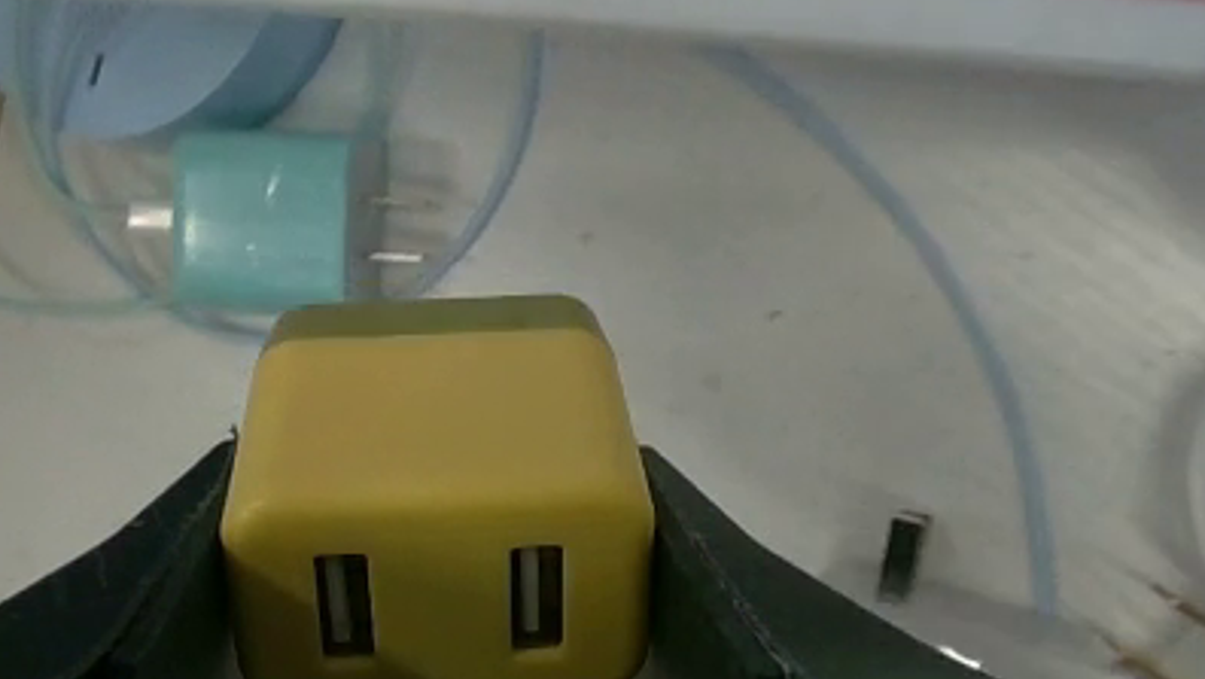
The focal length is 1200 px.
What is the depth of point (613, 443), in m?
0.118
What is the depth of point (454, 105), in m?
0.278
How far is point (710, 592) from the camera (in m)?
0.096
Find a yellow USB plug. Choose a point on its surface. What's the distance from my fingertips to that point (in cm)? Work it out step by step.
Where the fingertips would meet: pixel (442, 474), depth ~ 14.9 cm
Yellow USB plug: pixel (439, 506), depth ~ 11.1 cm
Ahead = object depth - fingertip depth = 11.1 - 14.9 = -3.8 cm
Right of the fingertips ~ 0.0 cm
Down from the fingertips ~ -0.1 cm
Total distance = sqrt(ahead**2 + right**2 + down**2) = sqrt((-3.8)**2 + 0.0**2 + (-0.1)**2) = 3.8 cm
